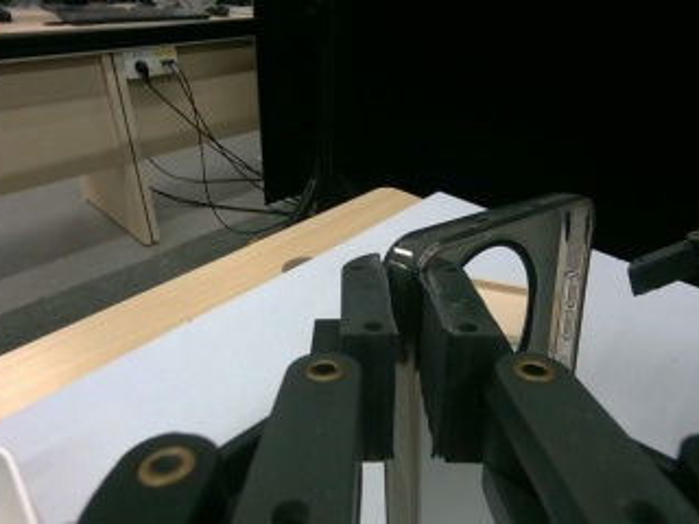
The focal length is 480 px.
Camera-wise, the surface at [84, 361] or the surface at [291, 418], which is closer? The surface at [291, 418].
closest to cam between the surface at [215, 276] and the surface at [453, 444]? The surface at [453, 444].
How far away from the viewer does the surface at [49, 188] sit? About 2.166 meters.
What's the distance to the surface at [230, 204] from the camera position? About 2.060 meters.
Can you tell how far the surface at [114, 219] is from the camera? About 1.908 meters.
